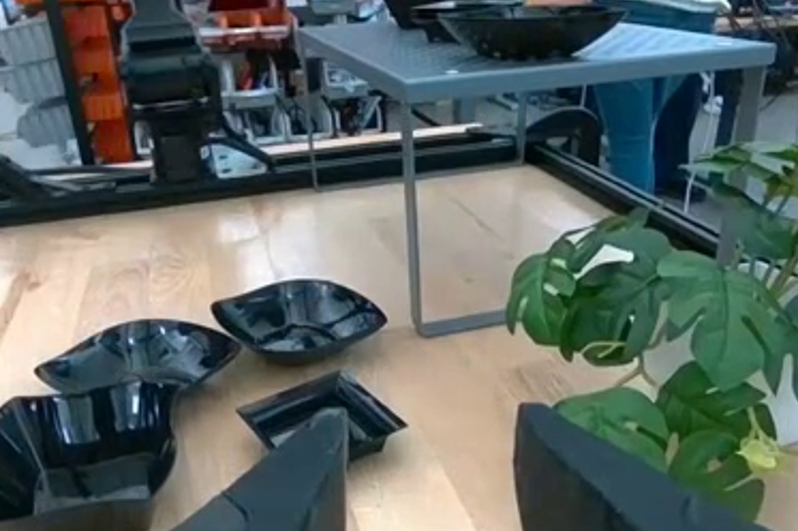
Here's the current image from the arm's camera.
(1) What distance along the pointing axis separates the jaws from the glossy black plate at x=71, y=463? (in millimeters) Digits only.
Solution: 188
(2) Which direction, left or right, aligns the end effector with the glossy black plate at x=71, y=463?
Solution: left
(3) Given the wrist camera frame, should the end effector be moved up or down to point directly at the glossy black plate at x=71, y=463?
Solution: down
